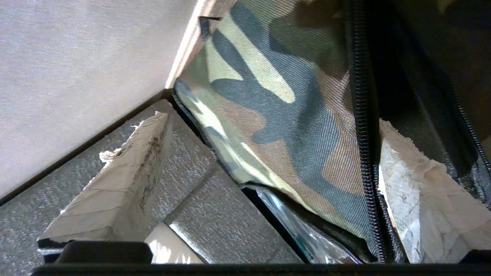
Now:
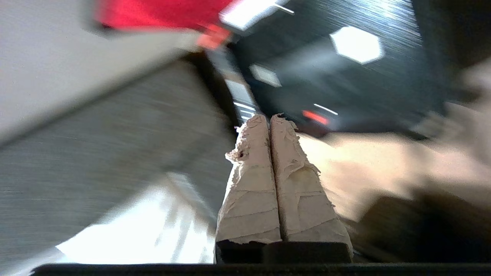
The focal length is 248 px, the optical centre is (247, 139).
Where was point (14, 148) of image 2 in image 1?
out of view
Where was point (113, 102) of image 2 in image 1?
[82, 156]
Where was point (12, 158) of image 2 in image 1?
out of view
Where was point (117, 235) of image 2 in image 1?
out of view
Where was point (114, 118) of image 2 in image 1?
[85, 174]
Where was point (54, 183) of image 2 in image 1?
[22, 260]
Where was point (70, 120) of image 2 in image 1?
[34, 184]
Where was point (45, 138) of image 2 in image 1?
[6, 210]
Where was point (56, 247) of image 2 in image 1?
out of view
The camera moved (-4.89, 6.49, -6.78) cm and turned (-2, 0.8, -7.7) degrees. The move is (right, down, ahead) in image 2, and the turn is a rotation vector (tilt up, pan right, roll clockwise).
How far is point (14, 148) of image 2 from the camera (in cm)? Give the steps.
Same point in image 1: out of view, so can't triangulate
Depth by eye ~ 55.6 cm
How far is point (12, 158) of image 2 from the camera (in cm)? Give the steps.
Same point in image 1: out of view, so can't triangulate
Depth by eye ~ 55.5 cm
